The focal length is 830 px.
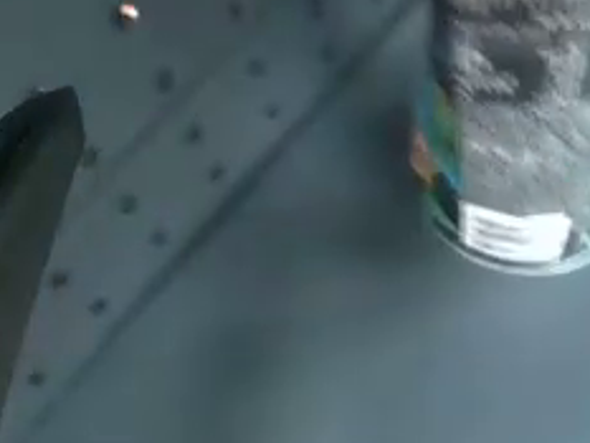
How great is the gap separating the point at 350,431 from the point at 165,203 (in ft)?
0.26

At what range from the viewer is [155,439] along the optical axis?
23.3 centimetres

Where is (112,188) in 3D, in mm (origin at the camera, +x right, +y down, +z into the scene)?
(-44, -8, 207)

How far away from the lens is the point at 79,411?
0.788 feet

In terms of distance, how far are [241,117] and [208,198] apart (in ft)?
0.09

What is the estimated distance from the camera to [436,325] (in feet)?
0.76

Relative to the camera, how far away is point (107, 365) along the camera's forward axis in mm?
243

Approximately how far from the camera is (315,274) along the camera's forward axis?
0.797 ft

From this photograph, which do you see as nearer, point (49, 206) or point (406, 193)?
point (49, 206)

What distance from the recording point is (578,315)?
22.6cm

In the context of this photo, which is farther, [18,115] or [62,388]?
[62,388]

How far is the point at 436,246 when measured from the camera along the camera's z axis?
24.0 cm

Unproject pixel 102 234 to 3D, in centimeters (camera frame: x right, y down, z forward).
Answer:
(-4.8, 0.3, 21.4)

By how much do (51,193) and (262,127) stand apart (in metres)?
0.13

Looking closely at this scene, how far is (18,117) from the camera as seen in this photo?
113mm

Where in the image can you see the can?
[555,8]

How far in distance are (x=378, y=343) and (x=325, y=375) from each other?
0.02m
